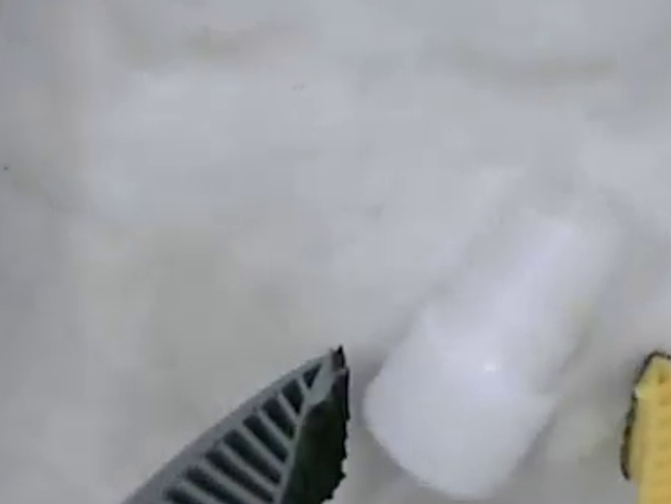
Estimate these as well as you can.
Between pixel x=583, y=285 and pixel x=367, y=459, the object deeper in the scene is pixel x=367, y=459.
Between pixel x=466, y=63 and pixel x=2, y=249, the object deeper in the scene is pixel x=2, y=249.
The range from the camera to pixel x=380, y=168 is 13 cm.
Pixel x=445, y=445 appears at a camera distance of 13 cm.
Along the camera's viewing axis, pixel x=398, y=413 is 14 cm out.
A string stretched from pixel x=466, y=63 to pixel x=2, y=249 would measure 9 cm.
